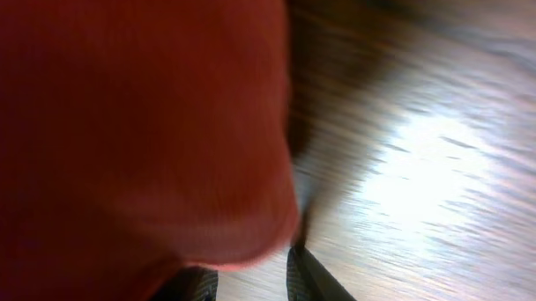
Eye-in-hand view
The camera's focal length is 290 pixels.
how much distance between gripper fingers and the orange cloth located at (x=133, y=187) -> 4.5 centimetres
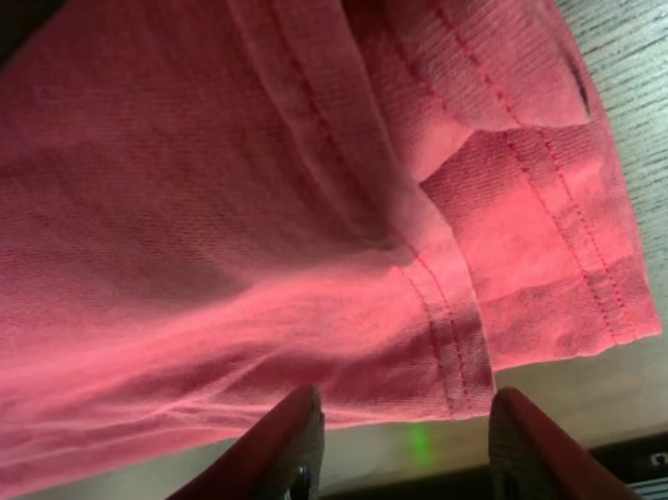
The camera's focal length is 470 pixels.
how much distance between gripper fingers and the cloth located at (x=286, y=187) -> 5.1 centimetres
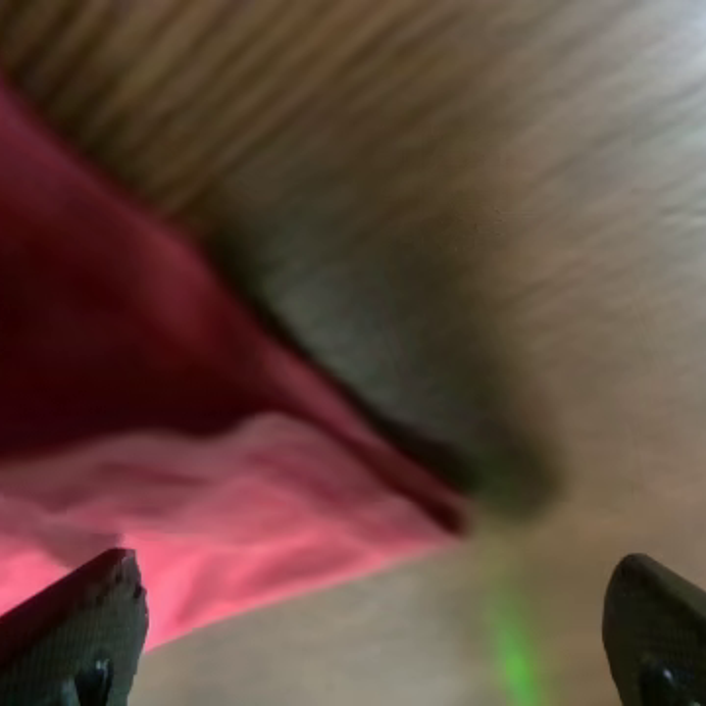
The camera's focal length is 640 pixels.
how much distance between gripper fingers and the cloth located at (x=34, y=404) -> 5.3 centimetres
